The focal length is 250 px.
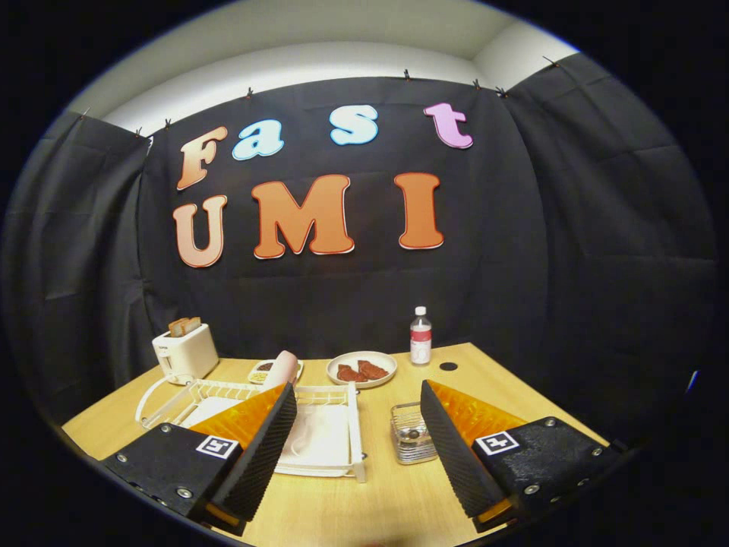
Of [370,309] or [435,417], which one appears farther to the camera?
[370,309]

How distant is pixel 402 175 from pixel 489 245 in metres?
0.402

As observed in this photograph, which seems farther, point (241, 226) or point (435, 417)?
point (241, 226)

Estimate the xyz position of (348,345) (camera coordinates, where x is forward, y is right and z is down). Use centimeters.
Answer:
(80.7, -5.4, 27.7)

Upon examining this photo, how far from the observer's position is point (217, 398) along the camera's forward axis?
447mm

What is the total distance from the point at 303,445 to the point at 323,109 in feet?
3.807

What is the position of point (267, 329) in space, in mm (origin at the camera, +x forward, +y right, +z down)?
(802, -337, 222)

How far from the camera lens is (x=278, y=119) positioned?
29.74 inches

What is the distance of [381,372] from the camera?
0.601 m

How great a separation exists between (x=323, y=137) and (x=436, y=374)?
3.115 ft

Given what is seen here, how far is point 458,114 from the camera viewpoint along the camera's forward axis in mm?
758

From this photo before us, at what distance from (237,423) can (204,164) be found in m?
1.070

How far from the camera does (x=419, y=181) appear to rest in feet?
2.550

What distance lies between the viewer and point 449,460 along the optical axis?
0.234 ft

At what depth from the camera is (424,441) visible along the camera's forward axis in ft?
0.862

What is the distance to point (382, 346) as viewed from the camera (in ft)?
2.651
